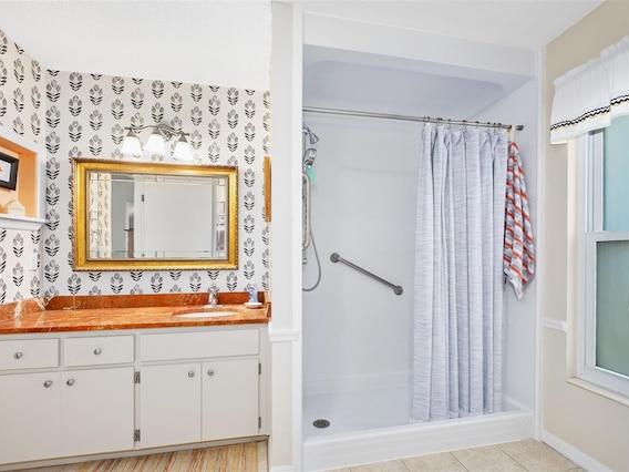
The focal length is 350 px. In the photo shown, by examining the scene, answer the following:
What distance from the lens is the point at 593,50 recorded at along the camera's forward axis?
1866mm

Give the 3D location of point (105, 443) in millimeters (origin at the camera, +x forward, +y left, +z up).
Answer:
(2017, 1197, -1191)

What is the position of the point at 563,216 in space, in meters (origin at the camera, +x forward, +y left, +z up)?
(2.05, -1.46, 0.11)

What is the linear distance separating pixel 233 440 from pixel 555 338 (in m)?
2.07

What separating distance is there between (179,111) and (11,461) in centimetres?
239

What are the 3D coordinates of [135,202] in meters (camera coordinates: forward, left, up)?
(2.59, 1.32, 0.25)

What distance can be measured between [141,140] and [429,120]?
2.06 meters

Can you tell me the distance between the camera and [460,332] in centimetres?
224

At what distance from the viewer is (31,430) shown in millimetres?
1937

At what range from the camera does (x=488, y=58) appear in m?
2.16

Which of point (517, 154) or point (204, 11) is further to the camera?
point (517, 154)

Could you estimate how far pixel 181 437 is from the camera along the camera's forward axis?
82.6 inches

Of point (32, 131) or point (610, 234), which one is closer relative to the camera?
point (610, 234)

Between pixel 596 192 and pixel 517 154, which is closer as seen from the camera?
pixel 596 192

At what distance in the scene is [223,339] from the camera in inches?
84.8

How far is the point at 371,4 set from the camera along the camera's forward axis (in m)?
1.85

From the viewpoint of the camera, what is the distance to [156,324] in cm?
205

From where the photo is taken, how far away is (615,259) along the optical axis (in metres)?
1.82

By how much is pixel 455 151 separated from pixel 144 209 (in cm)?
222

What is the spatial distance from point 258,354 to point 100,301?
125 cm

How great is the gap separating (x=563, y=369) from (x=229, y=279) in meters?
2.26
